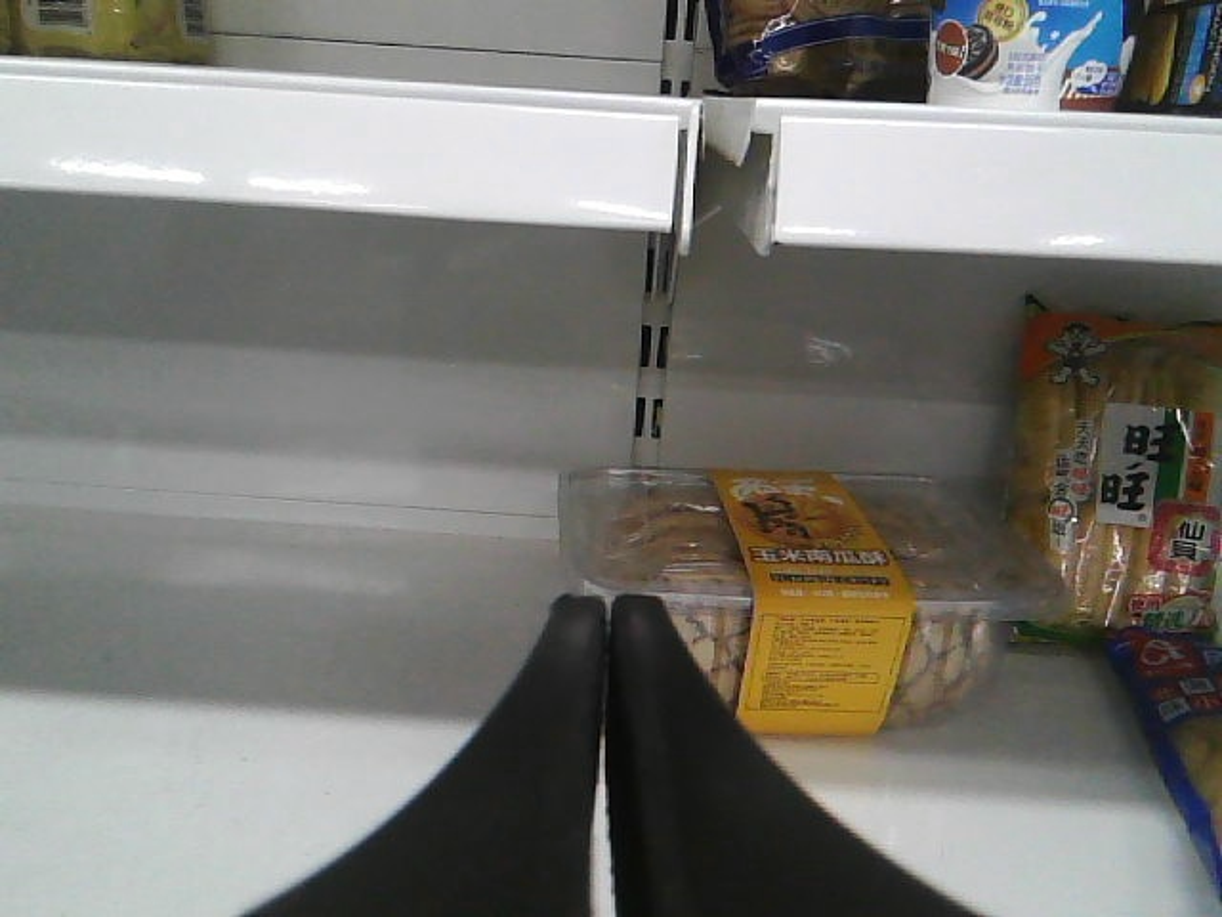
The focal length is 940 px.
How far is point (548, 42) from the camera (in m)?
0.56
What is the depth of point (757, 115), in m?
0.22
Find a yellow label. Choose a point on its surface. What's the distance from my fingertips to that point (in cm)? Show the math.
Where the fingertips would meet: at (610, 663), depth ≈ 12.0 cm
Yellow label: at (833, 593), depth ≈ 42.4 cm
Forward = object depth − fingertip depth = 42.4 − 12.0 = 30.4 cm
Right of the fingertips ≈ 10.0 cm
Down from the fingertips ≈ 4.4 cm
Total distance = √(forward² + right² + down²) = √(30.4² + 10.0² + 4.4²) = 32.3 cm
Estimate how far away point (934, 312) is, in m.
0.59
